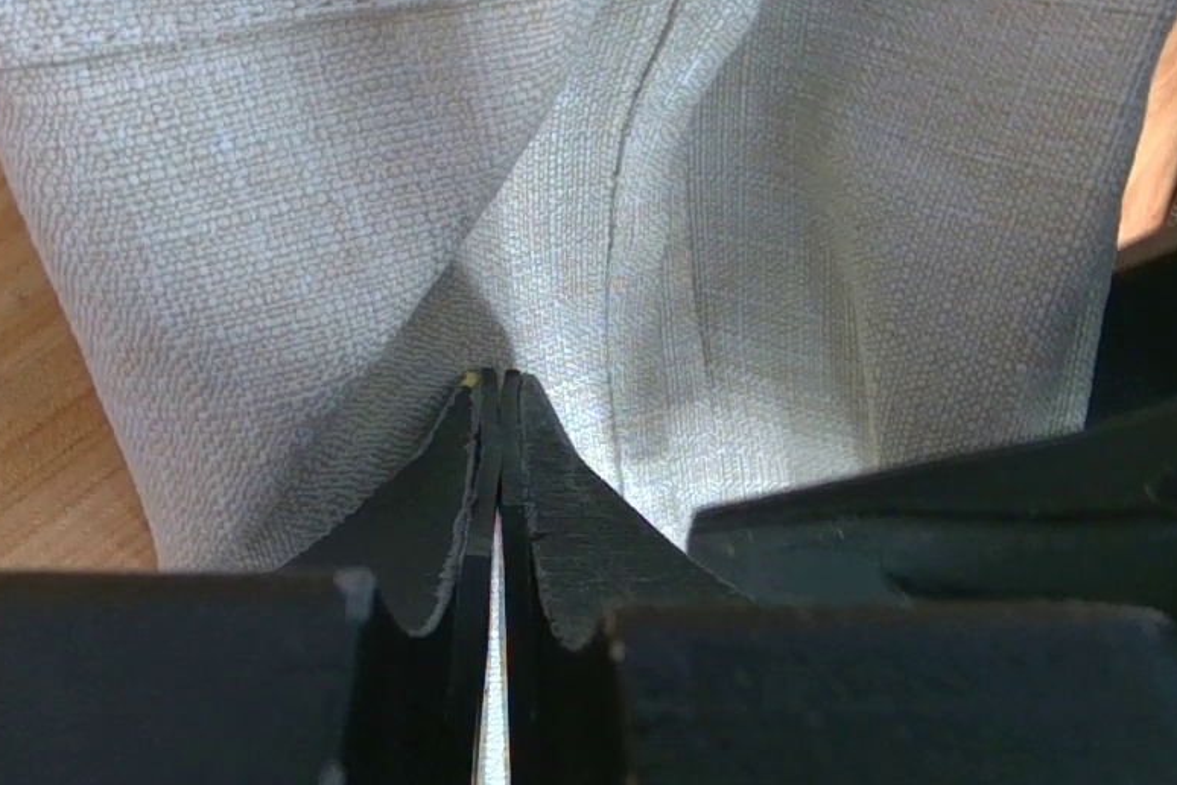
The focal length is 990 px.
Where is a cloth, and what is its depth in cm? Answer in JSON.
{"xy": [602, 78], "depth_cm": 13.8}
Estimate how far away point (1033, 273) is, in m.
0.13
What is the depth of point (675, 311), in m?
0.16
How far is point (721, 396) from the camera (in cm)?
16.9
